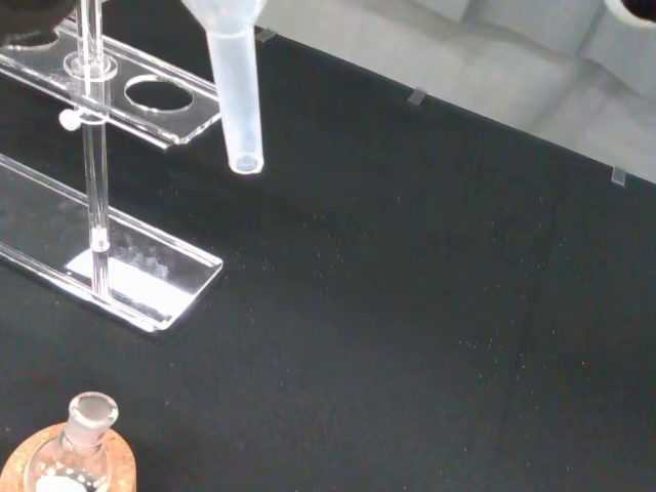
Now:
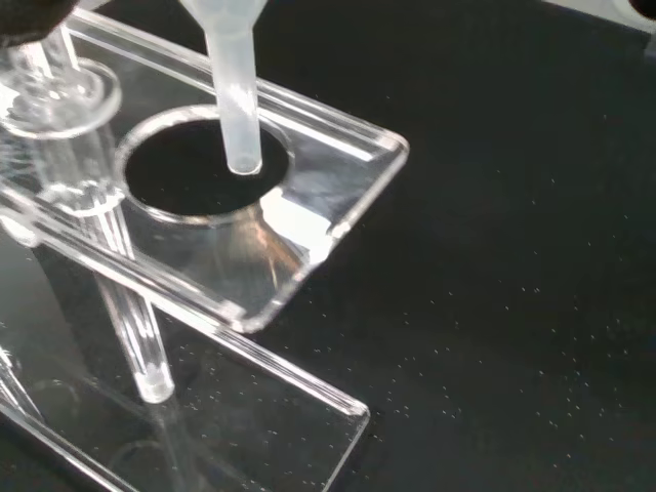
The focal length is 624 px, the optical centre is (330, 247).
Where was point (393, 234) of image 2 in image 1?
[243, 182]
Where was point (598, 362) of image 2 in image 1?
[349, 248]
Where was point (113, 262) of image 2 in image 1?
[126, 122]
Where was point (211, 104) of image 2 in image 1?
[157, 75]
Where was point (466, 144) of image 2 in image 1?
[292, 138]
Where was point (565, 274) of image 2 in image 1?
[339, 208]
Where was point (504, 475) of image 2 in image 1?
[292, 292]
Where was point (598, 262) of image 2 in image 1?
[358, 204]
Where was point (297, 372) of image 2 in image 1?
[182, 244]
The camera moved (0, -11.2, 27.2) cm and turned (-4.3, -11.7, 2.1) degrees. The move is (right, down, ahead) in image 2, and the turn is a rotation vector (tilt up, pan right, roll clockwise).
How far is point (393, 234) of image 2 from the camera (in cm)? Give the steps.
Same point in image 1: (243, 182)
Lens distortion: small
With the camera's turn undone = (243, 182) rotated by (4.3, 11.7, -2.1) degrees = (368, 136)
Parallax in y = 136 - 234 = -98 px
Pixels from centre = 136 - 247 = -111 px
Depth = (focal length * move down - pixels from centre * move ahead) / parallax = (624 * (-11.2) - (-111) * 27.2) / (-98) = (-6988.8 - (-3019.2)) / (-98) = -3969.6 / (-98) = 40.5 cm
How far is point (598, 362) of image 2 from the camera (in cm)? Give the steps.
Same point in image 1: (349, 248)
Lens distortion: small
With the camera's turn undone = (349, 248) rotated by (4.3, 11.7, -2.1) degrees = (479, 197)
Parallax in y = 197 - 362 = -165 px
Pixels from centre = 197 - 247 = -50 px
Depth = (focal length * move down - pixels from centre * move ahead) / parallax = (624 * (-11.2) - (-50) * 27.2) / (-165) = (-6988.8 - (-1360)) / (-165) = -5628.8 / (-165) = 34.1 cm
